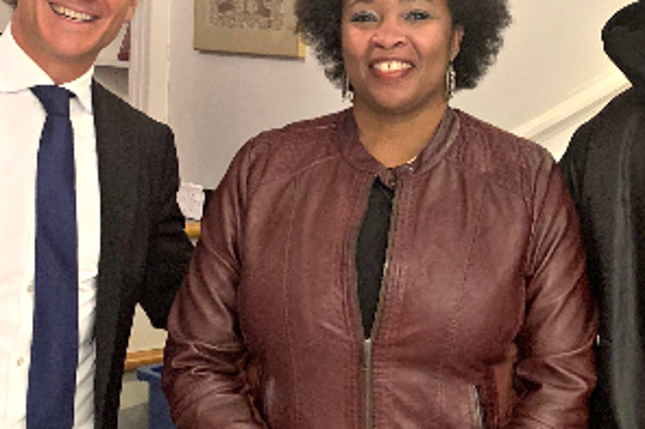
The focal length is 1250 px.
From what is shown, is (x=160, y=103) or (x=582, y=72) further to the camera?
(x=160, y=103)

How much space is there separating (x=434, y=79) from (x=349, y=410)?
0.47 m

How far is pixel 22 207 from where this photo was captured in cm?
185

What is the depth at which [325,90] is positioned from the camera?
3.94m

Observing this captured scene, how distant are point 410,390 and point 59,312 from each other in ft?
1.83

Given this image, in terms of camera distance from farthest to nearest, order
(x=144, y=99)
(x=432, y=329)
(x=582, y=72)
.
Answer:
(x=144, y=99)
(x=582, y=72)
(x=432, y=329)

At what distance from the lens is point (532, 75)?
3.61 m

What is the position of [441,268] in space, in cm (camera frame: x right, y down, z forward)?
(16, 7, 162)

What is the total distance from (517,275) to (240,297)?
0.38 metres

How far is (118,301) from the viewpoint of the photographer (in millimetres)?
1921

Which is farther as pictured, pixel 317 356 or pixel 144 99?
pixel 144 99

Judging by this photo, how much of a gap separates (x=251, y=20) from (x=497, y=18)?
2.44 meters

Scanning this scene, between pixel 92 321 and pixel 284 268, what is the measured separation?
15.9 inches

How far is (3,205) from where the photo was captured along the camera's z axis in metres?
1.84

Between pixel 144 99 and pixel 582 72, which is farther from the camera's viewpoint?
pixel 144 99

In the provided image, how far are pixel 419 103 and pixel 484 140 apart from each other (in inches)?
4.2

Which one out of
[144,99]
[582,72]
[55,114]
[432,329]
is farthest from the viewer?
[144,99]

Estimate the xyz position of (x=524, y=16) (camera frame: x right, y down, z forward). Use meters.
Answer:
(0.59, -0.58, 3.59)

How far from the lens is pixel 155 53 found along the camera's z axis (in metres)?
4.60

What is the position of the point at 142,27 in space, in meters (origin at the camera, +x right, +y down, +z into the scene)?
(-0.66, -0.69, 4.63)

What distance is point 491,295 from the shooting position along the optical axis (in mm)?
1616

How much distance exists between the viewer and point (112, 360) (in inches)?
76.3

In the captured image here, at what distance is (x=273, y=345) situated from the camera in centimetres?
166
